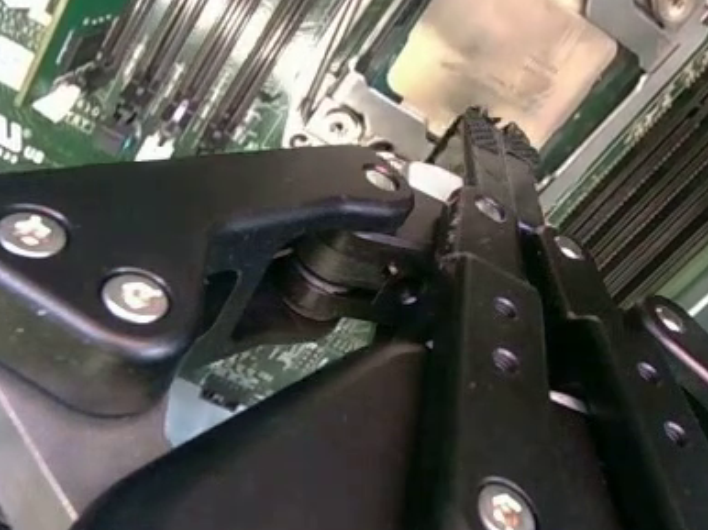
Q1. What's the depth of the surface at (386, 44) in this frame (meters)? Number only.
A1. 0.165

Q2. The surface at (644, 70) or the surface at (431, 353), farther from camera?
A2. surface at (644, 70)

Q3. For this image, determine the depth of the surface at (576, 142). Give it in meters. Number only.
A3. 0.176

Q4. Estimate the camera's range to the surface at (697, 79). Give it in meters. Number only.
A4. 0.168

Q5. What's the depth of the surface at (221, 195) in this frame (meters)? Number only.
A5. 0.092

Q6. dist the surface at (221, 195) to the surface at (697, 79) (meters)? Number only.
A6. 0.132

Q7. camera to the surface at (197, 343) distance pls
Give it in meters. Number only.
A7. 0.095

